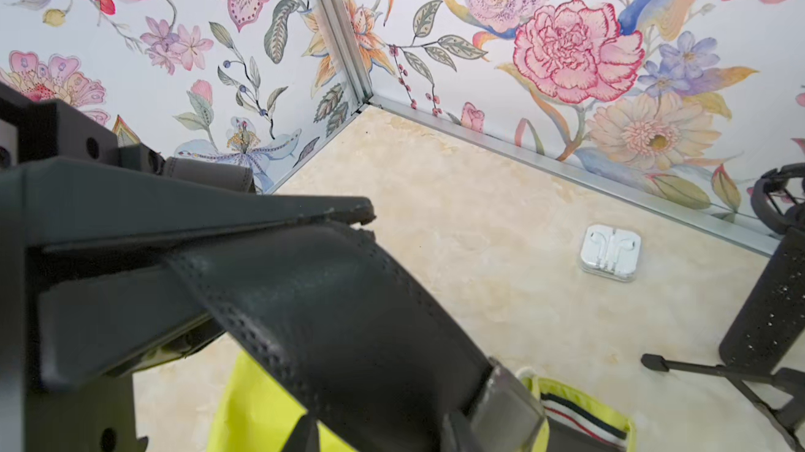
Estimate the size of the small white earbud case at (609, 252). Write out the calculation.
Physical size ≈ 5.8 cm
Edges: (604, 276), (615, 228)
Apparent size = √((615 - 604)² + (276 - 228)²) = 49 px
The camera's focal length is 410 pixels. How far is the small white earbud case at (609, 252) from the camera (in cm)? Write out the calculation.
Distance = focal length × physical size / apparent size = 410 × 5.8 / 49 = 48.5 cm
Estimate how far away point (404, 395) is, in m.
0.091
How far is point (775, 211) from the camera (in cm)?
27.7
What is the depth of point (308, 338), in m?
0.085
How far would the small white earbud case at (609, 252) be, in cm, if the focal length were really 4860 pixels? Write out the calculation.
Distance = focal length × physical size / apparent size = 4860 × 5.8 / 49 = 575.3 cm
